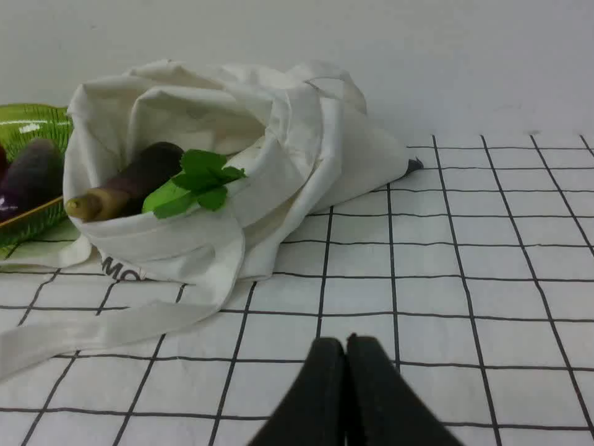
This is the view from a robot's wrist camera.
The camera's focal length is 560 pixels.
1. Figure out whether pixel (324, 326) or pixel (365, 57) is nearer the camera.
Pixel (324, 326) is closer.
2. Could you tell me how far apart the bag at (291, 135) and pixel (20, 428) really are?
Roughly 23.7 cm in a straight line.
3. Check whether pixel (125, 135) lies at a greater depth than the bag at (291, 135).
Yep.
